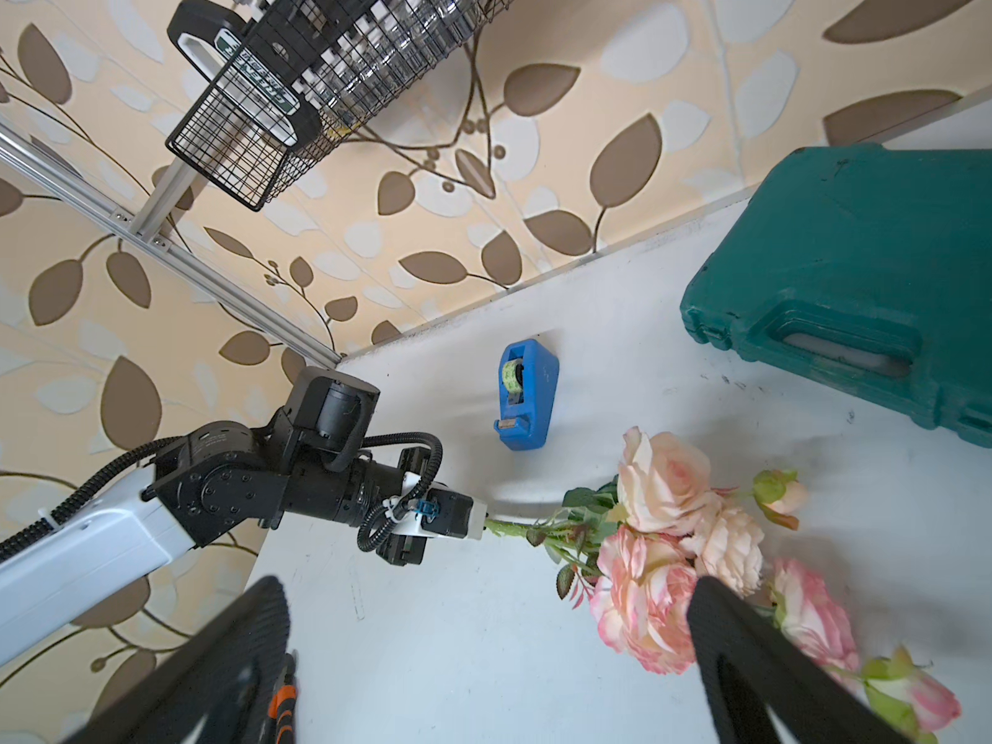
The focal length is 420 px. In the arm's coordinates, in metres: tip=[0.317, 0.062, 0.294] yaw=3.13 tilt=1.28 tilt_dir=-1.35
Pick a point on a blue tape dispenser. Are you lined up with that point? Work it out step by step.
Blue tape dispenser: at (530, 365)
Spot straight below the gripper: (764, 709)
Offset right in the picture ≈ -0.114 m
Offset up in the picture ≈ 0.297 m
Picture right, in the arm's axes = (cos(yaw), sin(yaw)) = (cos(3.13), sin(3.13)) = (-1.000, 0.012)
Picture up, in the arm's axes = (-sin(yaw), cos(yaw)) = (-0.012, -1.000)
Move = offset right × picture right + offset up × picture up = -0.114 × (-1.000, 0.012) + 0.297 × (-0.012, -1.000) = (0.110, -0.298) m
Goal = tip + move = (0.317, 0.062) + (0.110, -0.298) = (0.427, -0.236) m
Length of the move = √(0.110² + (-0.298)²) = 0.318 m
Lined up (within 0.02 m)? 0.318 ≥ 0.02, so no
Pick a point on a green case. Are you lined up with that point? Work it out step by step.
Green case: at (890, 261)
Spot straight below the gripper: (764, 709)
Offset right in the picture ≈ 0.180 m
Offset up in the picture ≈ 0.218 m
Picture right, in the arm's axes = (cos(yaw), sin(yaw)) = (cos(3.13), sin(3.13)) = (-1.000, 0.012)
Picture up, in the arm's axes = (-sin(yaw), cos(yaw)) = (-0.012, -1.000)
Move = offset right × picture right + offset up × picture up = 0.180 × (-1.000, 0.012) + 0.218 × (-0.012, -1.000) = (-0.183, -0.216) m
Goal = tip + move = (0.317, 0.062) + (-0.183, -0.216) = (0.134, -0.154) m
Length of the move = √((-0.183)² + (-0.216)²) = 0.283 m
Lined up (within 0.02 m)? 0.283 ≥ 0.02, so no
